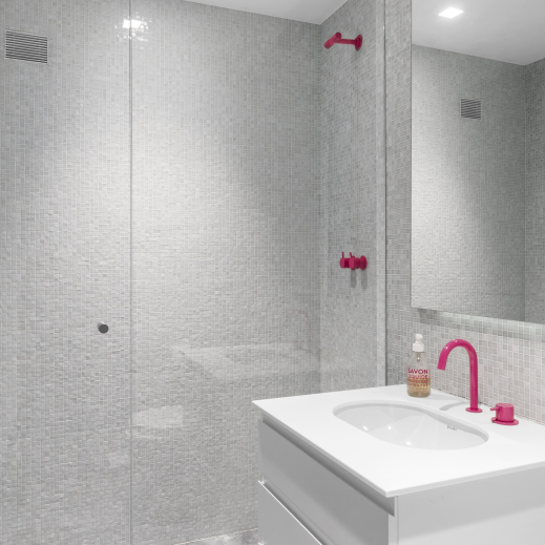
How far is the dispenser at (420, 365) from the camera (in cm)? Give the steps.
Opposite edges: (418, 333), (418, 397)
Physical size ≈ 18.6 cm
Apparent size = 397 - 333 = 64 px
Focal length ≈ 540 px
Depth = focal length * physical size / apparent size = 540 * 18.6 / 64 = 156.9 cm
